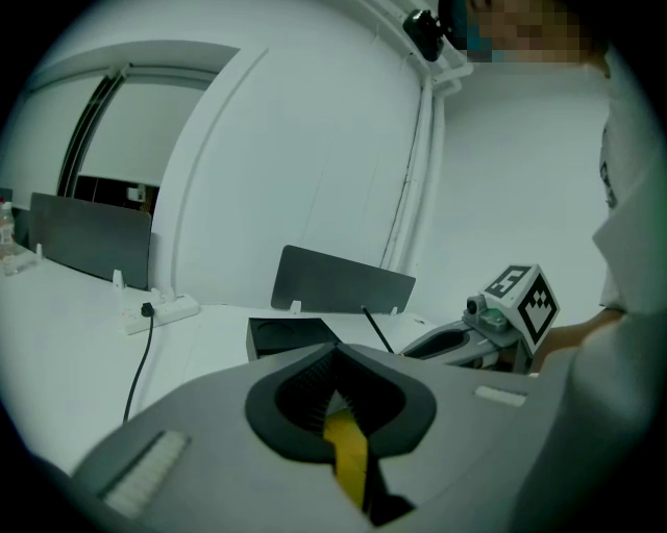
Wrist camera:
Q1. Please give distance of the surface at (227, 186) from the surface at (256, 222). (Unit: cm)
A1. 16.6 cm

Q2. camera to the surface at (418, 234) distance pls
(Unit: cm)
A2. 95.7 cm

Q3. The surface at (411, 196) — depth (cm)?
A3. 80.5 cm

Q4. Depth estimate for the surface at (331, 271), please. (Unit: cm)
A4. 60.7 cm

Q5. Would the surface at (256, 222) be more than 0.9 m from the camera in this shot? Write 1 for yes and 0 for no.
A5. 0

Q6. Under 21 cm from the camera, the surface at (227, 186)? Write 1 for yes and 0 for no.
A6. 0

